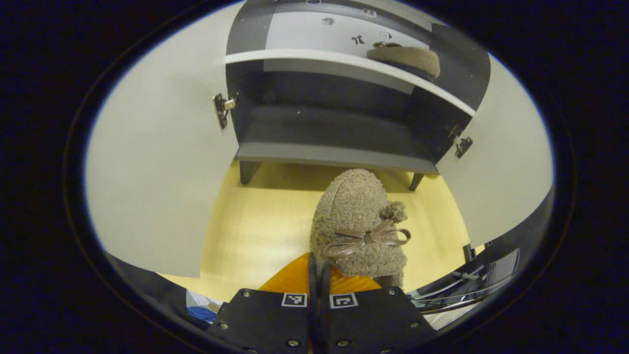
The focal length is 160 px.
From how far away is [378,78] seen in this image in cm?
33.1

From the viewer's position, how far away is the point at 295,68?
0.316m

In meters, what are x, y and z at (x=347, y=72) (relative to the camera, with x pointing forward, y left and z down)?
(0.324, -0.089, -0.329)

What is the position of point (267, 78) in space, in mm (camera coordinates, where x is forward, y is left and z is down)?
(316, 125, -298)

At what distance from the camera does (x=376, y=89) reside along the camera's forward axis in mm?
353

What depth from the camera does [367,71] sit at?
31.7 centimetres

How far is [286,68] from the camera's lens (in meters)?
0.311

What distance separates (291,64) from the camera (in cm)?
30.5

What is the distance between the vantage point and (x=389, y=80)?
13.03 inches

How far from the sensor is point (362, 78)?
0.336 metres
